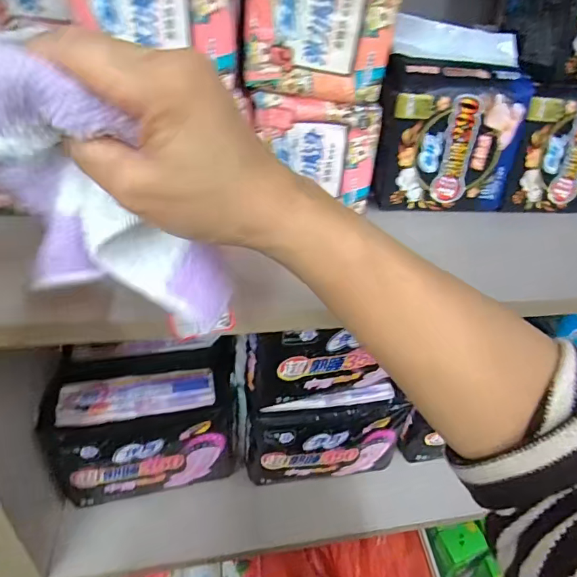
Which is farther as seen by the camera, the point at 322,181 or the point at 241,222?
the point at 322,181

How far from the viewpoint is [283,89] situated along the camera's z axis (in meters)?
0.33

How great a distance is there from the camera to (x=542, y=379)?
0.22 metres

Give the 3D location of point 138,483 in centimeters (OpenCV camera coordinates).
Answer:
(-15.0, 19.8, 50.3)

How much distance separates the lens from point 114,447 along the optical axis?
46.0 centimetres

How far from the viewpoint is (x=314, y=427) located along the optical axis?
0.48 metres

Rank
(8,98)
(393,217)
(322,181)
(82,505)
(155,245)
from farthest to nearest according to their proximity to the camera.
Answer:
(393,217) → (82,505) → (322,181) → (155,245) → (8,98)

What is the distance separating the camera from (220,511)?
1.749ft

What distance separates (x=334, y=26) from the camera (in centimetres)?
30.1

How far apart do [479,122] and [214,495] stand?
46.3 cm

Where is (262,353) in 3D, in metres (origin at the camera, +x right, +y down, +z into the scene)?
(-0.022, 0.058, 0.432)

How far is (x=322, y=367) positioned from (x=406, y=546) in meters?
0.43

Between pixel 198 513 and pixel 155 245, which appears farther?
pixel 198 513

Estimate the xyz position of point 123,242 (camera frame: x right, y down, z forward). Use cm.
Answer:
(-7.5, -2.1, 22.8)

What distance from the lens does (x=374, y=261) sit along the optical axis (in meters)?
0.21

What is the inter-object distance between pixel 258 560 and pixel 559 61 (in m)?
0.67

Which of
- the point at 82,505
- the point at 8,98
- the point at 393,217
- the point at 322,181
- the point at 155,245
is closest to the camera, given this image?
the point at 8,98

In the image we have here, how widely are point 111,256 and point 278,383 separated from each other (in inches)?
9.99

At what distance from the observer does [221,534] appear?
52.6 cm

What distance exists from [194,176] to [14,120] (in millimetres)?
74

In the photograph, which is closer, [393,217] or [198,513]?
[198,513]

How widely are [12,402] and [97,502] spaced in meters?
0.16

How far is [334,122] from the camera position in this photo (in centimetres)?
34.5
